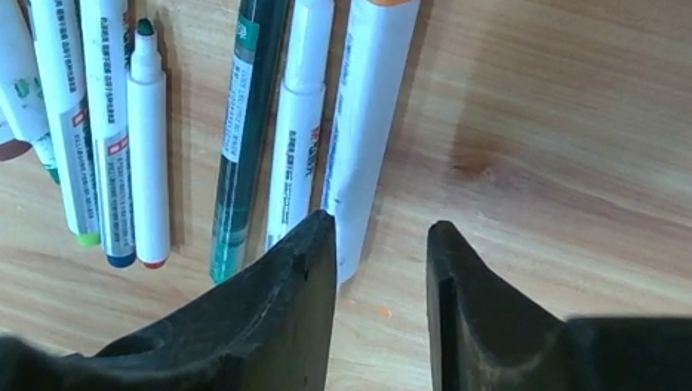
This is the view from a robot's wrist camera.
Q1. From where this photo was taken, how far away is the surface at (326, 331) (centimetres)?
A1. 14.5 cm

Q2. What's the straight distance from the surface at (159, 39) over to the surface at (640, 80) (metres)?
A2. 0.110 m

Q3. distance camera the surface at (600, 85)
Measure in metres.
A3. 0.124 m

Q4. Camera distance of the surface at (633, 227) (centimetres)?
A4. 14.5 cm

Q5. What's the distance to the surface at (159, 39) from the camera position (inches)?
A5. 6.1 in

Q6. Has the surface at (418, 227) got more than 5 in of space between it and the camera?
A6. yes

